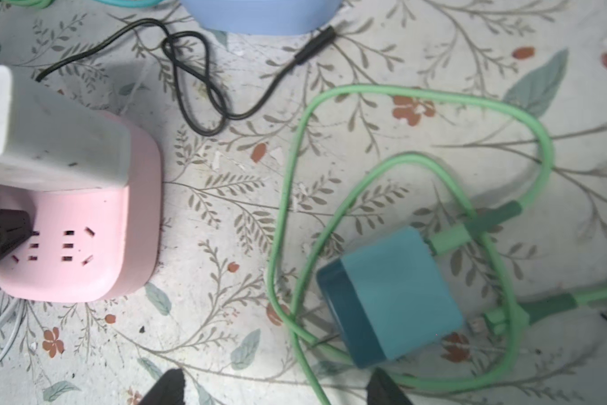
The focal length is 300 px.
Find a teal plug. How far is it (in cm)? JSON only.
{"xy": [385, 290], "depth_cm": 11.7}
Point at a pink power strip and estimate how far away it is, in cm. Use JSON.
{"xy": [86, 259], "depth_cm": 15.6}
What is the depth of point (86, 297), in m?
0.156
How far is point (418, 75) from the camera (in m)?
0.147
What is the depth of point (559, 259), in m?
0.123
